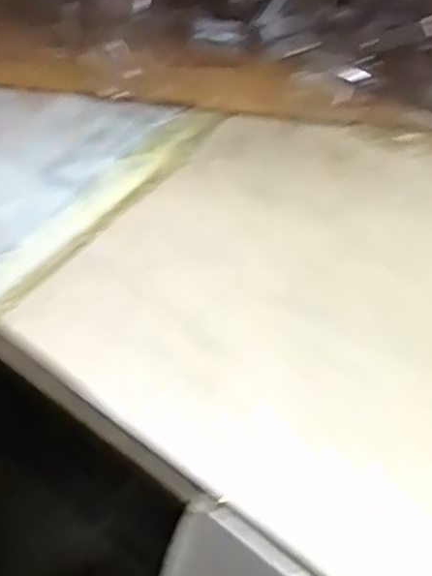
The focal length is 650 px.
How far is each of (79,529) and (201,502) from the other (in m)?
0.64

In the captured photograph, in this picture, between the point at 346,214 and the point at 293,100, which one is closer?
the point at 346,214

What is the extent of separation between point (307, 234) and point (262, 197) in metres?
0.06

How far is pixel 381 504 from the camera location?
18.81 inches

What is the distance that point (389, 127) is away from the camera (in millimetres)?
674

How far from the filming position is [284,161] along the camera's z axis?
0.62 meters

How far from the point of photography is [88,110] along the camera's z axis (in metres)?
0.62

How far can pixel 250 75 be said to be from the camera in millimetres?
669

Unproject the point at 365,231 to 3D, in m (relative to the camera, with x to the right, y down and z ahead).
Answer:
(0.125, -0.051, 0.566)

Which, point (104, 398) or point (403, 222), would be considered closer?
point (104, 398)

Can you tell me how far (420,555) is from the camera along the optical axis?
464 mm

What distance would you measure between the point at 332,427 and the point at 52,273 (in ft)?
0.77

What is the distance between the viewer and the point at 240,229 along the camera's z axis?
1.802ft

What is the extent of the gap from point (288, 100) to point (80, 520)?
67.3cm

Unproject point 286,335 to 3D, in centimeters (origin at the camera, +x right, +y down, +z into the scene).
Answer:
(5.0, 3.2, 50.1)

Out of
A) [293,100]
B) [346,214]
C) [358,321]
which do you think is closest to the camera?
[358,321]

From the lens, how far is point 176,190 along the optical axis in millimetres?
571

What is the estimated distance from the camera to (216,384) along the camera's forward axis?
0.49 m

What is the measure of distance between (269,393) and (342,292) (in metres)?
0.10

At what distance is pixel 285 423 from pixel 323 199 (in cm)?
20.2

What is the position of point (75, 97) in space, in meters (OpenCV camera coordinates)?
(-0.142, -0.193, 0.626)

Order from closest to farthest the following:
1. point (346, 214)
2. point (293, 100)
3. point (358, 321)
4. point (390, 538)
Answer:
point (390, 538) → point (358, 321) → point (346, 214) → point (293, 100)
